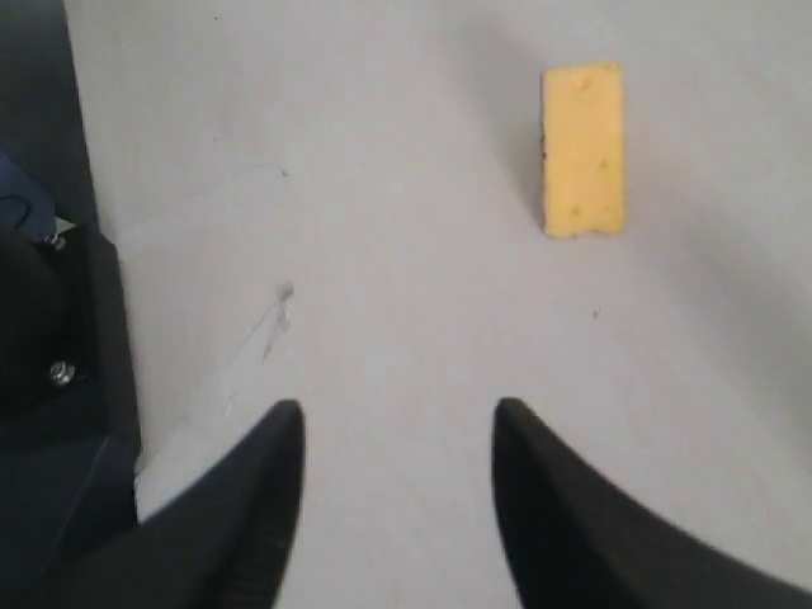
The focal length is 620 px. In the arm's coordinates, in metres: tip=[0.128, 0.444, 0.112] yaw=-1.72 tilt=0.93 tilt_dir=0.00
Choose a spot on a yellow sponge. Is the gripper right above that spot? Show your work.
Yellow sponge: at (582, 151)
Spot straight below the gripper: (462, 556)
Gap right in the picture ≈ 0.060 m
Gap up in the picture ≈ 0.150 m
Picture right, in the arm's axes = (cos(yaw), sin(yaw)) = (cos(-1.72), sin(-1.72)) = (-0.149, -0.989)
Picture up, in the arm's axes = (-sin(yaw), cos(yaw)) = (0.989, -0.149)
Move = gap right × picture right + gap up × picture up = 0.060 × (-0.149, -0.989) + 0.150 × (0.989, -0.149) = (0.139, -0.082) m
Target = tip + move = (0.128, 0.444) + (0.139, -0.082) = (0.267, 0.362) m
Distance to move = √(0.139² + (-0.082)²) = 0.161 m
Lined up (within 0.02 m)? 0.161 ≥ 0.02, so no
